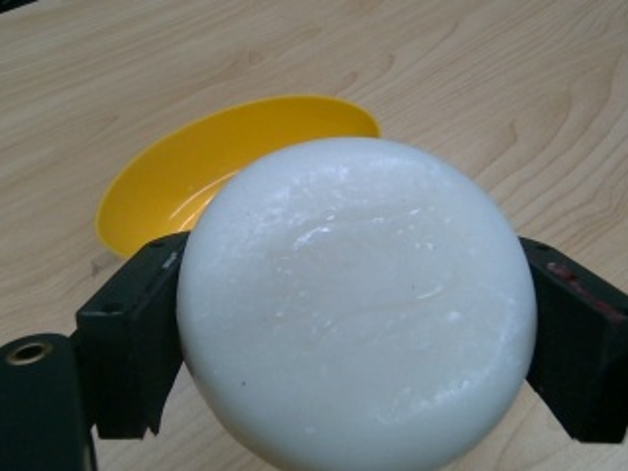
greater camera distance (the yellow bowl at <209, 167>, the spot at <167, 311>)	The yellow bowl at <209, 167>
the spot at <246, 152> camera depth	8.1 inches
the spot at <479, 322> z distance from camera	2.9 inches
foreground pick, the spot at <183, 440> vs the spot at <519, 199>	The spot at <183, 440>
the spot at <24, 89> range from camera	11.6 inches
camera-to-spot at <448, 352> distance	2.8 inches
